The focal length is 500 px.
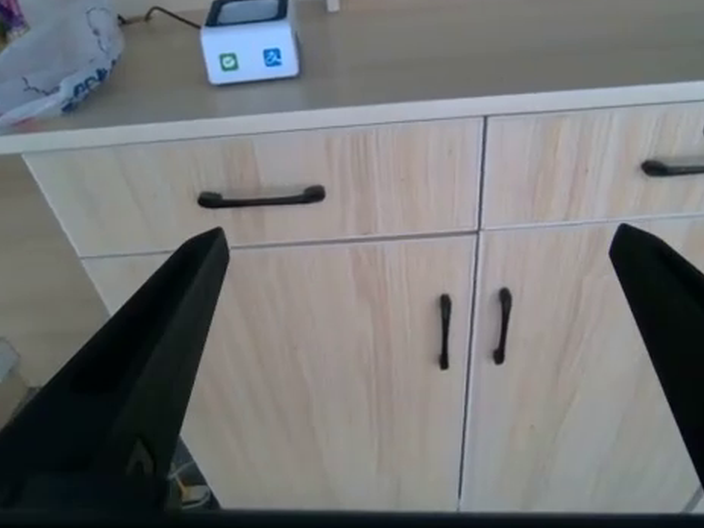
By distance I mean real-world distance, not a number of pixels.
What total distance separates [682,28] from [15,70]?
712 millimetres

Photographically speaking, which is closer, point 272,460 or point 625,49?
point 625,49

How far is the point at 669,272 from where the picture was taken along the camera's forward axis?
0.317ft

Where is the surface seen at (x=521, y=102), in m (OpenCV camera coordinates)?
(0.153, -0.147, 0.438)

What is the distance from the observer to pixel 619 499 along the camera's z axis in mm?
978

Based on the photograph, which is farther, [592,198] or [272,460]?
[272,460]

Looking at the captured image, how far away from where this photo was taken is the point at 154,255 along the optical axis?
548 millimetres

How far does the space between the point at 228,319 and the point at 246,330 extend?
2.6 cm

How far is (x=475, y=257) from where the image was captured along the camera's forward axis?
0.556 meters

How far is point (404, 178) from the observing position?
48.4 cm

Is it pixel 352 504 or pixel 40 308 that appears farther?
pixel 40 308

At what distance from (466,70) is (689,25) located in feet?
1.018

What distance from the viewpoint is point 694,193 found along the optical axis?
0.501 metres

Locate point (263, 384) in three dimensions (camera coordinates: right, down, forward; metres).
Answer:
(-0.122, 0.166, 0.682)

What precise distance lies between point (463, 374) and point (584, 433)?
0.982 ft

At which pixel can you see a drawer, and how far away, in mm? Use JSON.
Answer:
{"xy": [358, 157], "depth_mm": 467}

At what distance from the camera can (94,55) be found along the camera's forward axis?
1.791 ft

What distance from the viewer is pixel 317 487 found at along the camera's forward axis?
872 mm
